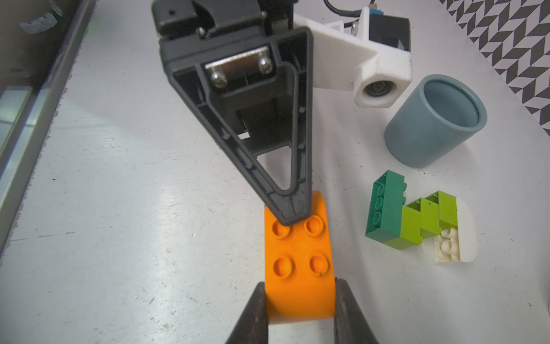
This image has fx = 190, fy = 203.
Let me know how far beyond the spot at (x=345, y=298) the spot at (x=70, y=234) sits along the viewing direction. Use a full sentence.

The front-to-back separation from the spot at (x=345, y=298) back to the spot at (x=70, y=234) is 8.5 cm.

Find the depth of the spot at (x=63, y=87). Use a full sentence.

The z-distance from the camera to the spot at (x=63, y=87) is 21.9 cm.

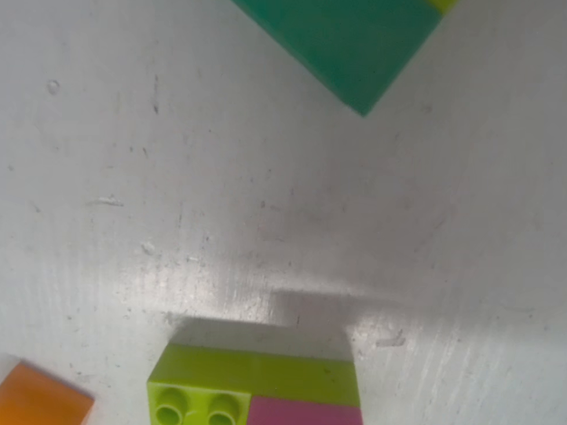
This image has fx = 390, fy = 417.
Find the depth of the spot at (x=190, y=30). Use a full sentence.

The z-distance from the camera to the spot at (x=190, y=30) is 9.6 cm.

